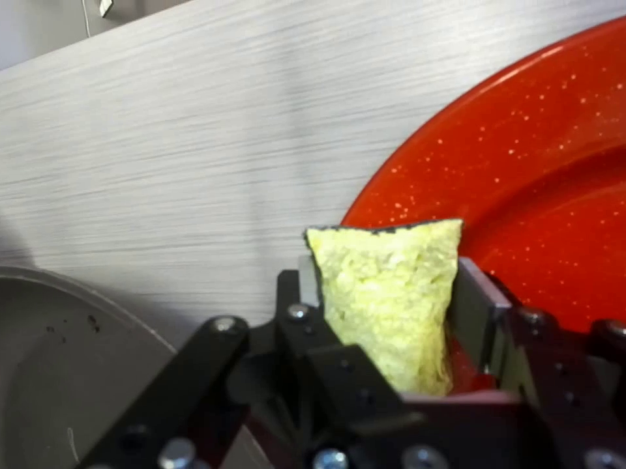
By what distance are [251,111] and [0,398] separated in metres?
0.254

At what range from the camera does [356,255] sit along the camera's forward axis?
0.499 feet

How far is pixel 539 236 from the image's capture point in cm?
16.4

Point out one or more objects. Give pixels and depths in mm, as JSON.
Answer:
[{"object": "yellow-green sponge", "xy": [387, 260], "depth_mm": 152}]

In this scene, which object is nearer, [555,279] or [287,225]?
[555,279]

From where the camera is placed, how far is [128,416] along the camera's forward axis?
0.293 feet

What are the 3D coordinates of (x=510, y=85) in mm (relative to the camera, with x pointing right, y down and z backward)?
(57, -43, -141)

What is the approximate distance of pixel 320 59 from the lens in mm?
193

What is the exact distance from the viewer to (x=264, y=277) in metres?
0.221

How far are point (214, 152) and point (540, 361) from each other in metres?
0.164

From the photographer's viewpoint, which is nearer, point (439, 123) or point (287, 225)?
point (439, 123)

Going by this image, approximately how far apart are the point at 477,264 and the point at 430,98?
63 millimetres

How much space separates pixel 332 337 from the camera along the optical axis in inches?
4.57

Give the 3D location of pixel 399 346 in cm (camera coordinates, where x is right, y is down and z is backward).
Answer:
(2.7, 3.5, -15.0)

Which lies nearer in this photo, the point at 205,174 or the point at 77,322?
the point at 205,174

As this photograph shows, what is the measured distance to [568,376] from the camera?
9.8 centimetres

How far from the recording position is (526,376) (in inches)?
3.88

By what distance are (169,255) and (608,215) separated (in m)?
0.188
